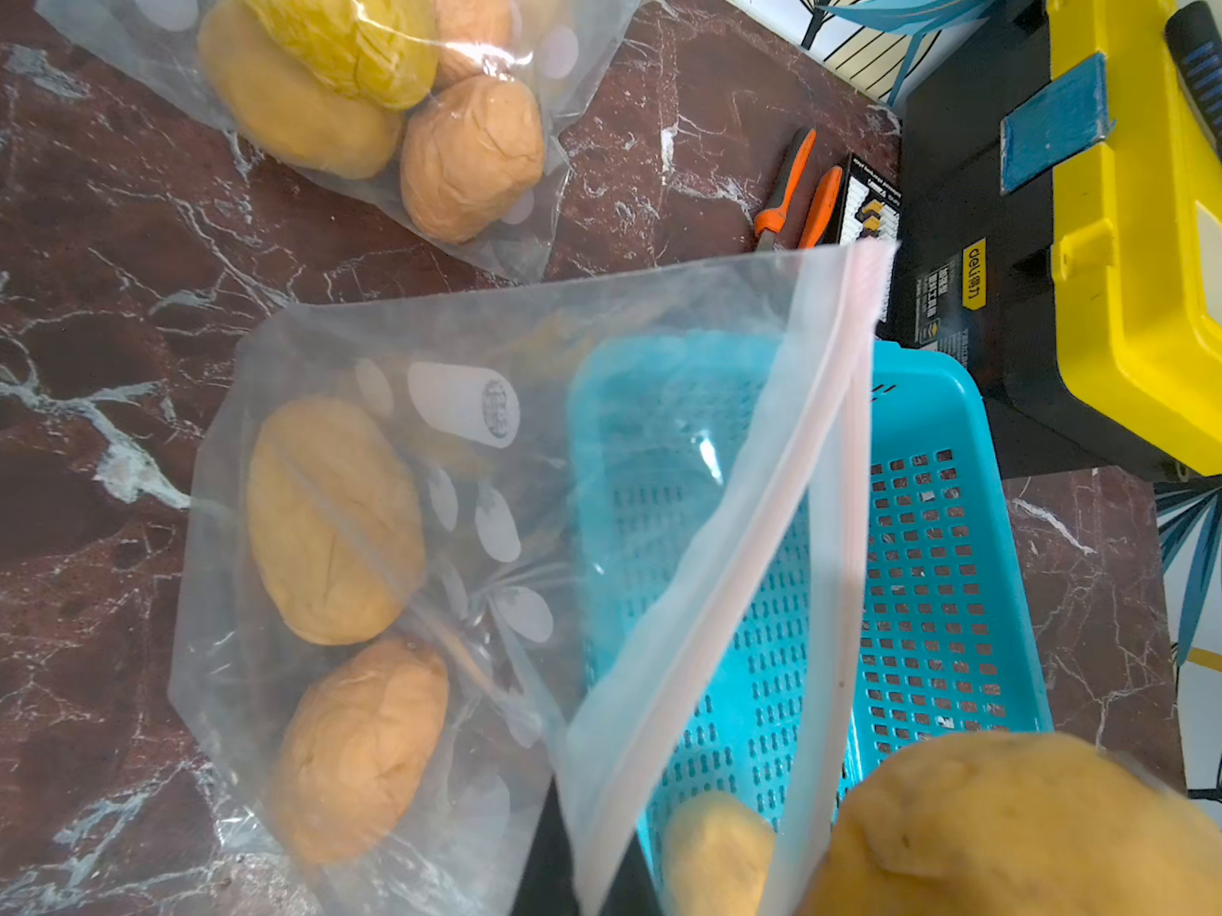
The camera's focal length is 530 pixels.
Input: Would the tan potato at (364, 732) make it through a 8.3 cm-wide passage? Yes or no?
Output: yes
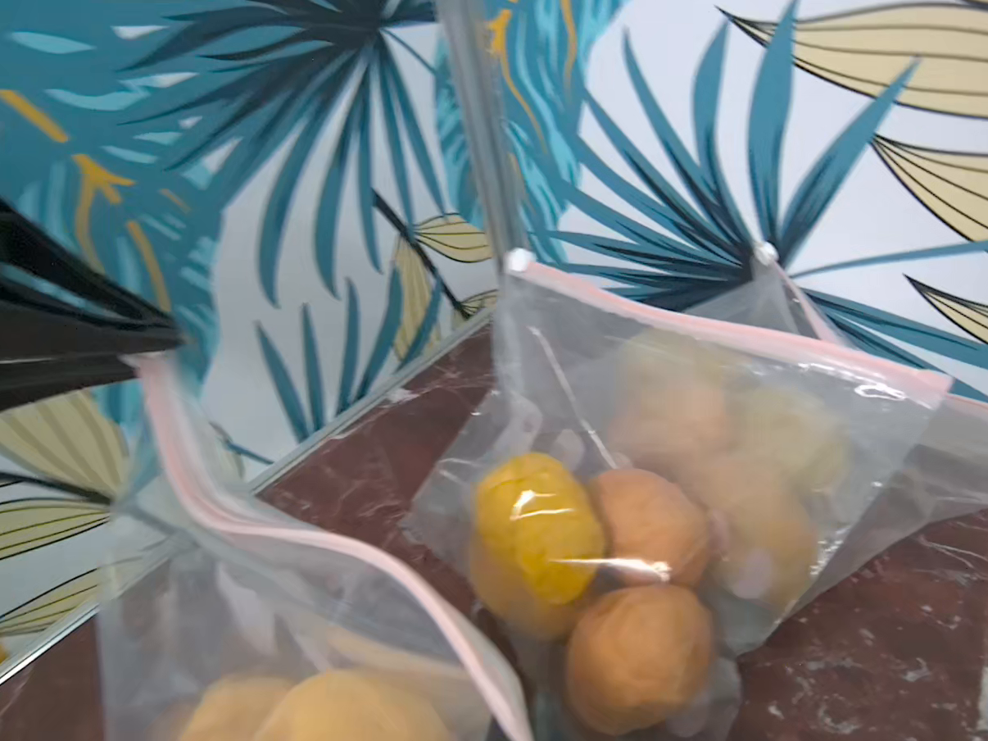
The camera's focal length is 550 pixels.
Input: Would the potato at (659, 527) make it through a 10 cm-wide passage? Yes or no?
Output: yes
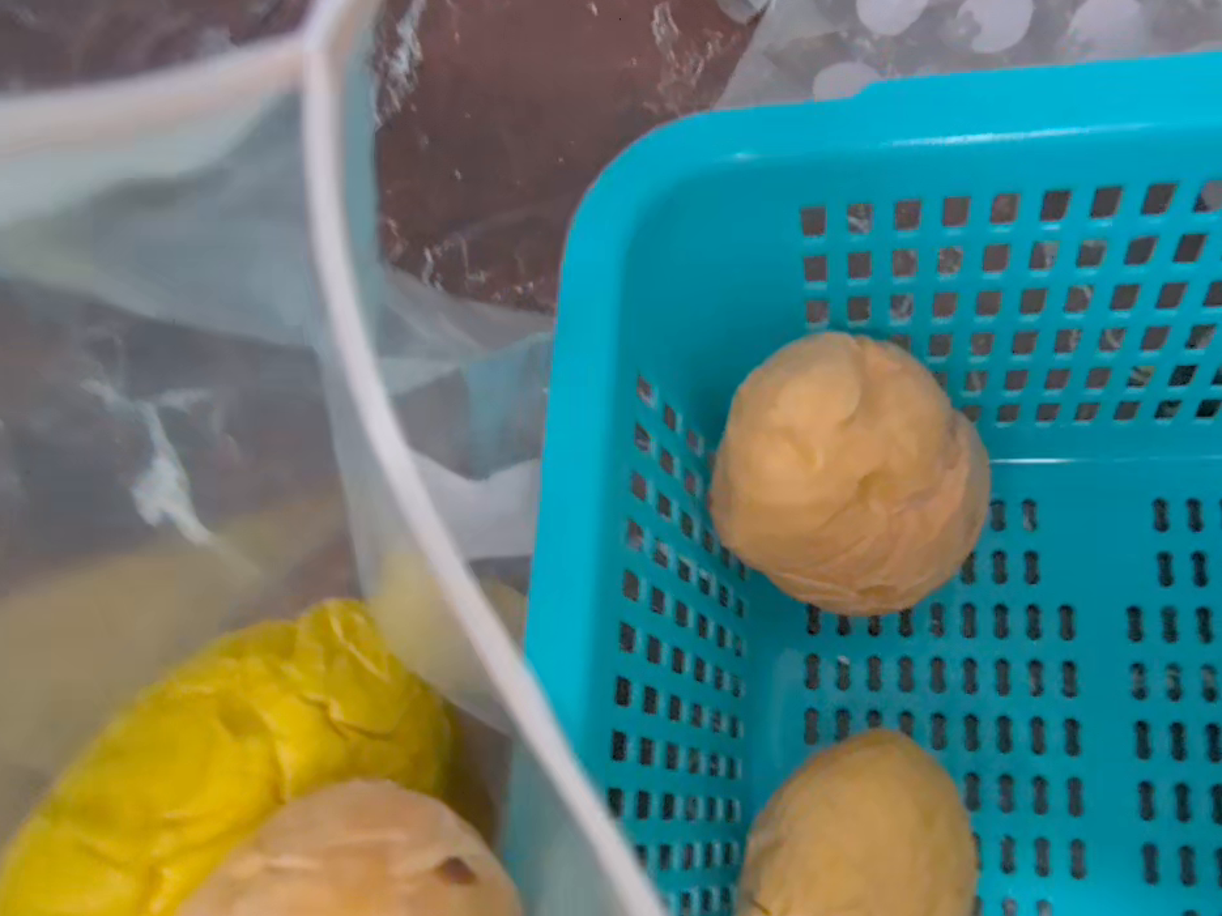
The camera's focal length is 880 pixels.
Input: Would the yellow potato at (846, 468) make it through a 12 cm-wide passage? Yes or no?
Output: yes
